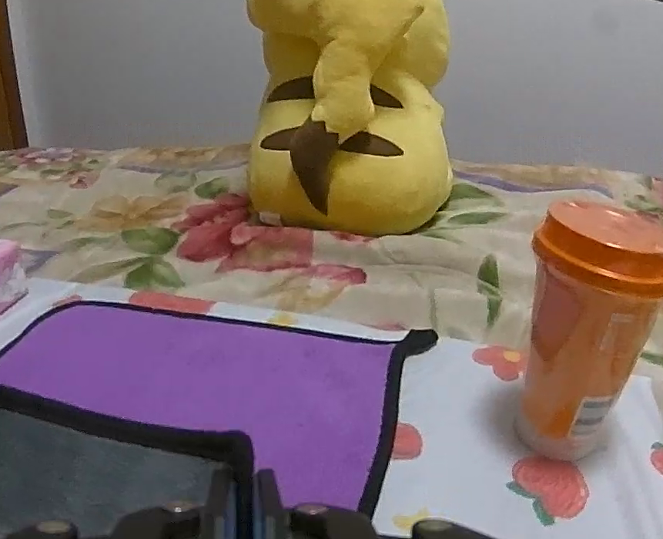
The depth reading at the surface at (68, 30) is 164.1 centimeters.
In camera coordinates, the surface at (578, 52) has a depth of 138.5 centimeters.
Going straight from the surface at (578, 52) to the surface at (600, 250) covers 139.7 centimeters.
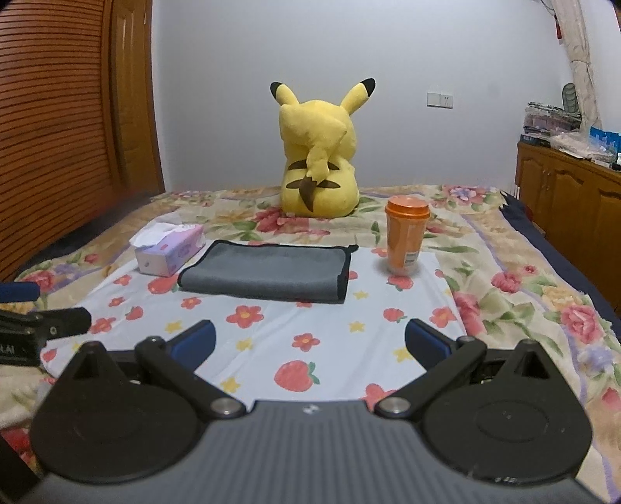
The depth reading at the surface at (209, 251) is 58.6 centimeters.
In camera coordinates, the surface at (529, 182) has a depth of 137.5 centimeters.
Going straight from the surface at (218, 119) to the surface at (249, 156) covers 34.7 centimeters.
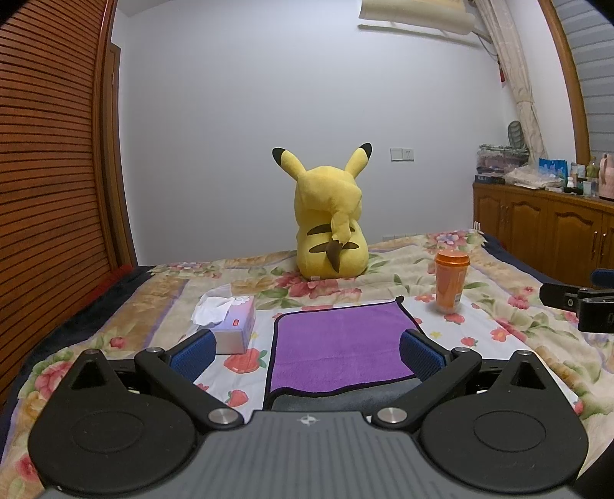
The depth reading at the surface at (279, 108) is 163.2 centimeters.
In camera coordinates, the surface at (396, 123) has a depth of 170.2 centimeters.
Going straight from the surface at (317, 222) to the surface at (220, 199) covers 112.9 centimeters.
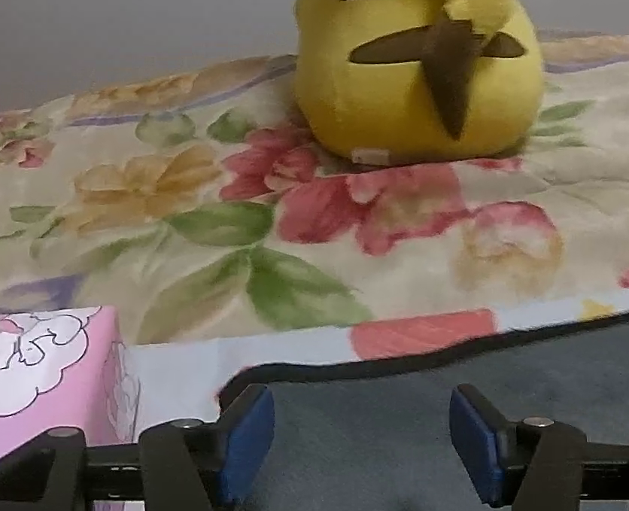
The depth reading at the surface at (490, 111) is 43.3 centimeters.
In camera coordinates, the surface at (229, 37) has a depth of 135.7 centimeters.
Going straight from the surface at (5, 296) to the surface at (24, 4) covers 122.4 centimeters.
